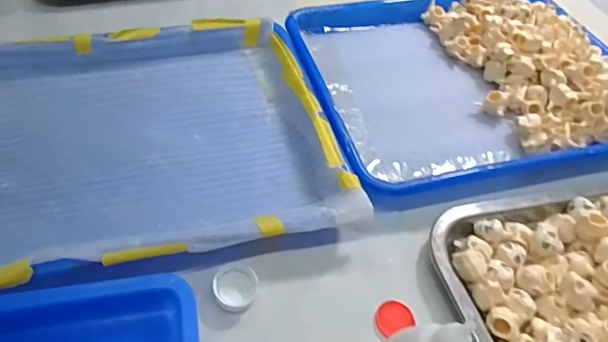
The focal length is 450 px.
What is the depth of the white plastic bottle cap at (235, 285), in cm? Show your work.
Edge pixels: (235, 264), (235, 313)
True span ≈ 3.4 cm
Span in the image = 313 − 264 = 49 px
Depth = focal length × true span / span in the image = 450 × 3.4 / 49 = 31.2 cm
